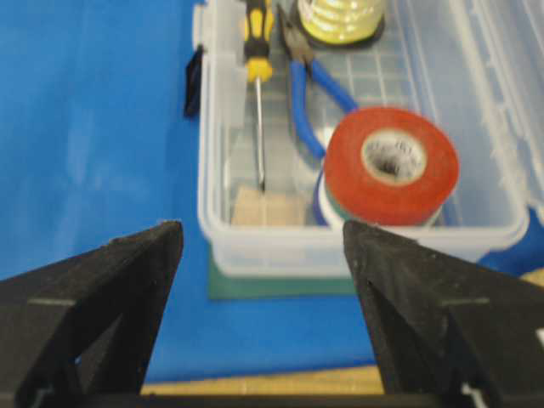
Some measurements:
distance the spot at pixel (398, 121) to the spot at pixel (415, 235) (centimeters) = 7.4
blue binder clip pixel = no blue binder clip in this image
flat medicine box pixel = no flat medicine box in this image
box in view = yes
